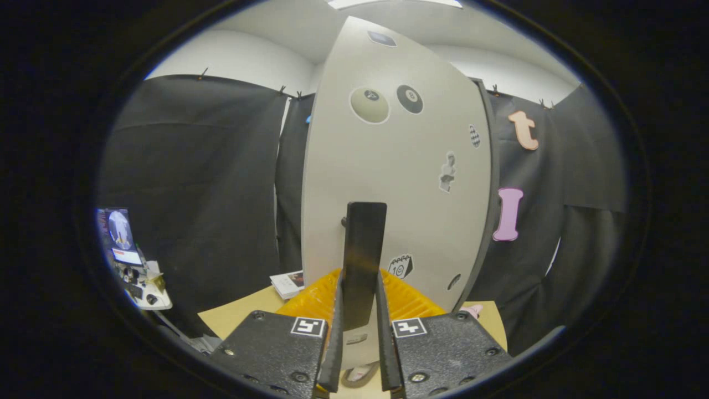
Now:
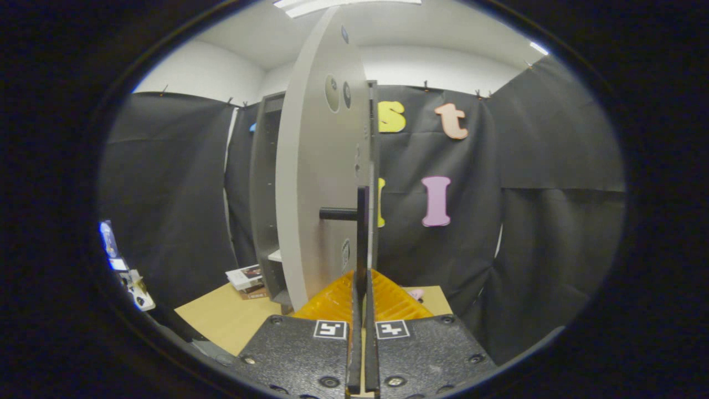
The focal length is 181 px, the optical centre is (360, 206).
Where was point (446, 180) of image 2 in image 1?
[520, 193]
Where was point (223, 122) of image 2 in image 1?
[275, 112]
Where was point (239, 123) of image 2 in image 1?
[293, 114]
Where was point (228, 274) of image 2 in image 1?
[273, 279]
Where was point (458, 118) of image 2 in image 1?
[530, 128]
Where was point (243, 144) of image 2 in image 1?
[297, 136]
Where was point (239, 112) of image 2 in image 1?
[292, 102]
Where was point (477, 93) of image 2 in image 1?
[541, 102]
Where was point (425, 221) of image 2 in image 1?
[495, 235]
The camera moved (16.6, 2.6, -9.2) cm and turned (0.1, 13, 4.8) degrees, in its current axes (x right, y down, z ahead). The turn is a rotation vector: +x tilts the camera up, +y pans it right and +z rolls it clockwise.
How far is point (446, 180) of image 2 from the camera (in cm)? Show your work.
In image 1: (520, 193)
Lens distortion: too large to triangulate
Depth ≈ 94.5 cm
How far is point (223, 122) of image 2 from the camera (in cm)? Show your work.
In image 1: (275, 112)
Lens distortion: too large to triangulate
Depth ≈ 92.1 cm
